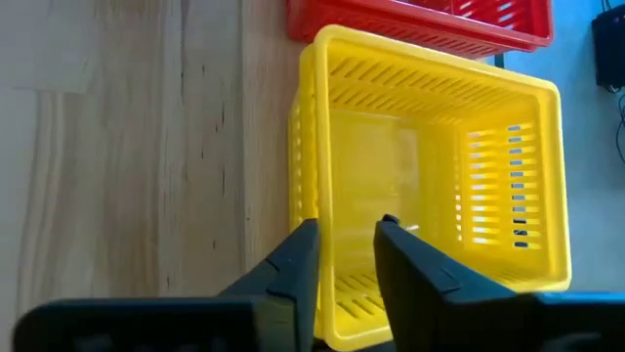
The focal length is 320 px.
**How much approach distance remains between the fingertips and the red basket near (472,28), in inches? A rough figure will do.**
~5 inches

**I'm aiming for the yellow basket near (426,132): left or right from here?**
right

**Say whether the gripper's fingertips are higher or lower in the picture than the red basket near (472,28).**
lower

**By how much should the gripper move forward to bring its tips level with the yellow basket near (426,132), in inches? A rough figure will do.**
~6 inches

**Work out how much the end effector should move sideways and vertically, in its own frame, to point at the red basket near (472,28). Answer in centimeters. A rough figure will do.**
right: 9 centimeters and up: 7 centimeters

